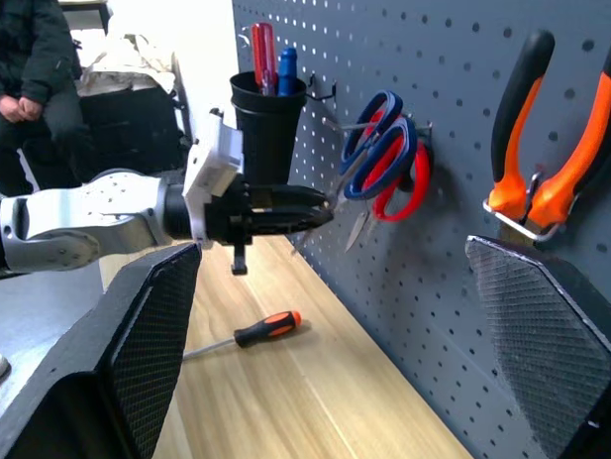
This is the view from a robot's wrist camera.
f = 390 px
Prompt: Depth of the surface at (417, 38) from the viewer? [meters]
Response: 0.299

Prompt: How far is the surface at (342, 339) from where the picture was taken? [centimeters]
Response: 47.4

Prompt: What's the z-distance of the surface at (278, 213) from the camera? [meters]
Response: 0.341

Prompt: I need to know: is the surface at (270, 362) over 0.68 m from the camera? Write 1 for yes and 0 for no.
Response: 0

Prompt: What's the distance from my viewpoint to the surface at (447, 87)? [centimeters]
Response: 28.8

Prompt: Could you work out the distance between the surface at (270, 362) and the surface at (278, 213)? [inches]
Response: 7.8

